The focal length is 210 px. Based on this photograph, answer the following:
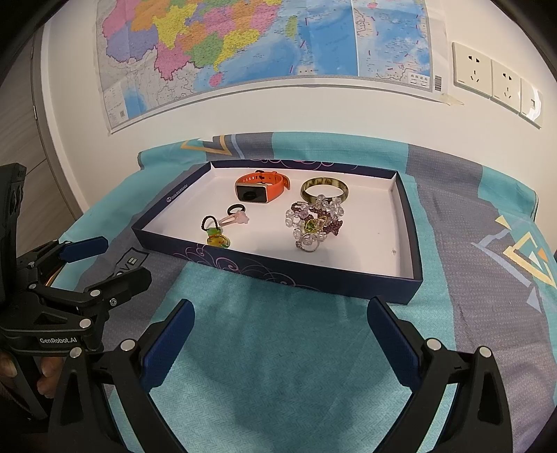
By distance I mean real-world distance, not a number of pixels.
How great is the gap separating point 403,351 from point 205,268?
0.18 metres

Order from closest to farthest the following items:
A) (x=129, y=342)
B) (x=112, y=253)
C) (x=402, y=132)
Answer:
(x=129, y=342)
(x=112, y=253)
(x=402, y=132)

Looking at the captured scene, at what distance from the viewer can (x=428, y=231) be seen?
0.661 ft

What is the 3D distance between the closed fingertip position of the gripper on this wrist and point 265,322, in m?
0.04

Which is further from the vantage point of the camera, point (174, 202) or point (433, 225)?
point (174, 202)

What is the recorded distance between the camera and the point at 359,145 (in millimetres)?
334

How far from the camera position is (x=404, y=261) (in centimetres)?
17.1

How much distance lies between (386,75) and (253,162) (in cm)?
28.0

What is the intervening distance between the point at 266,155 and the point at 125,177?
2.046 feet

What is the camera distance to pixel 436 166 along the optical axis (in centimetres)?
29.3

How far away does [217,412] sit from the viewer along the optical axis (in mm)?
102

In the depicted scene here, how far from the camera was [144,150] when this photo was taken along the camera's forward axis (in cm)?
50.7

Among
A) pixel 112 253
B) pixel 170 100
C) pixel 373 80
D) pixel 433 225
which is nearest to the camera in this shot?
pixel 433 225

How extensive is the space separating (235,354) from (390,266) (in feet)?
0.49

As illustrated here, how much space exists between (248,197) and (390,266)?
188 mm

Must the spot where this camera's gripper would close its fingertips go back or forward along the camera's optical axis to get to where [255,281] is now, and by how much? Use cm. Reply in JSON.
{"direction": "forward", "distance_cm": 5.4}

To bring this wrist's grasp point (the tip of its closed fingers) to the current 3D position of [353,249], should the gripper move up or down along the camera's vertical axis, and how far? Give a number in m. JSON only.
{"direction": "up", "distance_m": 0.029}

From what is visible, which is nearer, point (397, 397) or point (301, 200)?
point (397, 397)

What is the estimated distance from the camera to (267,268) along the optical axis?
166 millimetres

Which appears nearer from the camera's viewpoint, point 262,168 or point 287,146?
point 262,168

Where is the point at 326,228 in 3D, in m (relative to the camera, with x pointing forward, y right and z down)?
(0.208, 0.047, -0.012)

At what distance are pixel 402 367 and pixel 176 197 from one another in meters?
0.32

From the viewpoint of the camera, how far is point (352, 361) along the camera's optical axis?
0.12 m

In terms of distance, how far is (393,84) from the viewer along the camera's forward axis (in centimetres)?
25.1

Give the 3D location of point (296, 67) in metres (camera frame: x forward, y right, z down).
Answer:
(0.286, 0.030, -0.309)

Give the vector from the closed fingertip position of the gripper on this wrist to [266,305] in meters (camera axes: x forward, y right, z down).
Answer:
(0.035, -0.012, 0.014)

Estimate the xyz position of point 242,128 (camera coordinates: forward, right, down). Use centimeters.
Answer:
(40.2, -7.9, -23.7)
